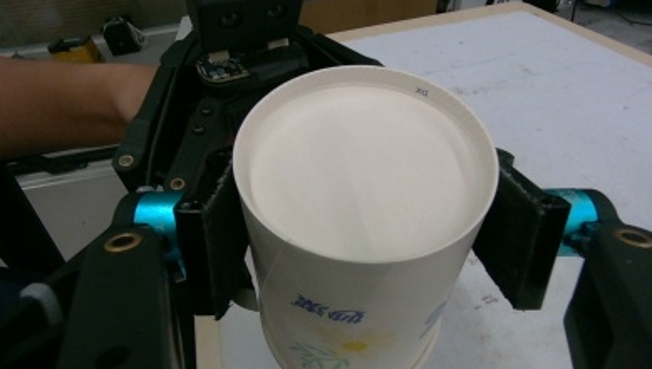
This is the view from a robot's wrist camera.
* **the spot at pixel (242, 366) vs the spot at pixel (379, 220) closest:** The spot at pixel (379, 220).
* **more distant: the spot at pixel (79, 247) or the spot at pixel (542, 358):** The spot at pixel (79, 247).
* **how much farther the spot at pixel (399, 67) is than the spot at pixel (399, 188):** 0.37 meters.
